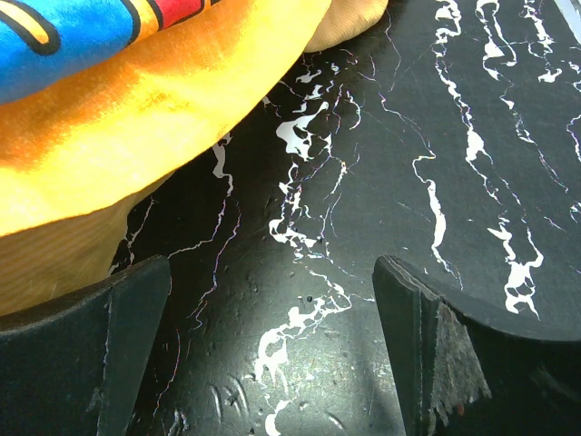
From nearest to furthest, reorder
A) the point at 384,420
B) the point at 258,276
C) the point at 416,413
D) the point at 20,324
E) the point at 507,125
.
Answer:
the point at 20,324, the point at 416,413, the point at 384,420, the point at 258,276, the point at 507,125

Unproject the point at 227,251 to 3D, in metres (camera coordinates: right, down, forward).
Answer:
(-0.038, 0.018, 0.213)

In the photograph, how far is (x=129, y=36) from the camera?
0.326ft

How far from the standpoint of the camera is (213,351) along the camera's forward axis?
18.5 centimetres

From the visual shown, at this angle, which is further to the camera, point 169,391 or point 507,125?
point 507,125

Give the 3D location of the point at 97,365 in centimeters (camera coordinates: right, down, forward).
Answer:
(-4.9, 3.6, 8.9)

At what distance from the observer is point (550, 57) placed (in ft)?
0.943

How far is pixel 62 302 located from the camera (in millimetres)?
87

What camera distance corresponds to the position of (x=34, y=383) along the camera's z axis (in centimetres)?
6.7

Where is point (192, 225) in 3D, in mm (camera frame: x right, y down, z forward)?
(-61, 3, 222)

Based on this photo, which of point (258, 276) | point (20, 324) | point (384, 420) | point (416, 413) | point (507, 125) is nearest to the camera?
point (20, 324)

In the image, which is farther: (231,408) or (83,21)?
(231,408)

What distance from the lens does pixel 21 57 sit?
7.8cm

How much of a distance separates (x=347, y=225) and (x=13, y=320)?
0.173 metres

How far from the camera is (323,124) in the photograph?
0.854 ft

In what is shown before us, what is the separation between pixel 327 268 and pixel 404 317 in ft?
0.313

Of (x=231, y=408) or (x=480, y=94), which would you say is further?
(x=480, y=94)

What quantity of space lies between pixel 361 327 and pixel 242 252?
8.0cm

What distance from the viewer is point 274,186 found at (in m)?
0.235

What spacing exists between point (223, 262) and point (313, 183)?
7.7 cm

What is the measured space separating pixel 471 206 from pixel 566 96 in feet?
0.438

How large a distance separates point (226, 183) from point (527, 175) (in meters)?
0.198

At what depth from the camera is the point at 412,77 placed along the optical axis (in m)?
0.282
